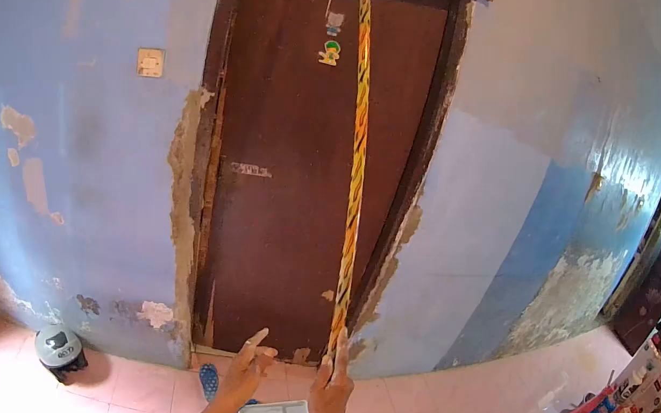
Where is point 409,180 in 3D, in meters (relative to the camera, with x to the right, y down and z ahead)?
(0.299, -0.093, 1.226)

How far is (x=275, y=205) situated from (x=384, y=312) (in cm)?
71.1

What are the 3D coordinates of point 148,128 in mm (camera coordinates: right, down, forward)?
(-565, -243, 904)

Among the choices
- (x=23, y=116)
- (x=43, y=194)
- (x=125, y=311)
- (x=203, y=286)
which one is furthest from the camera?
(x=203, y=286)

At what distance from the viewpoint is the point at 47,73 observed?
0.699 meters

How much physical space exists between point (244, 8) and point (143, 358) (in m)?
1.635

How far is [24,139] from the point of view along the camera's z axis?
775mm

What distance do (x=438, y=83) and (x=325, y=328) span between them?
1.218m

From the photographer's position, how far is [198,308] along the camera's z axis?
152.6 centimetres

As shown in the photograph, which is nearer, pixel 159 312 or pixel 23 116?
pixel 23 116

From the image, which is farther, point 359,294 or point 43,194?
point 359,294

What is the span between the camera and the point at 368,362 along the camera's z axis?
166.0cm

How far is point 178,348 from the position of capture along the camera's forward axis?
4.501ft

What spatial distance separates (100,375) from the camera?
116.1 cm

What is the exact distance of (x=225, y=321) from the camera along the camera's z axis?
1.550 meters

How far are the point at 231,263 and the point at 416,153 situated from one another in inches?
35.27

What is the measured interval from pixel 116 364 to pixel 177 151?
1185 millimetres

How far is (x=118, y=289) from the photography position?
115.1 centimetres

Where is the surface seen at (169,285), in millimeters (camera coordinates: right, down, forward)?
(-631, 330, 1192)

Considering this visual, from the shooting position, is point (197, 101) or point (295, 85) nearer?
point (197, 101)

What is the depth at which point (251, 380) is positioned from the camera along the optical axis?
1.462 feet

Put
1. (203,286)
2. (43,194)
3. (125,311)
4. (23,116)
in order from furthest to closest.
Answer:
(203,286), (125,311), (43,194), (23,116)

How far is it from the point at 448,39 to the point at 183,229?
1.153m
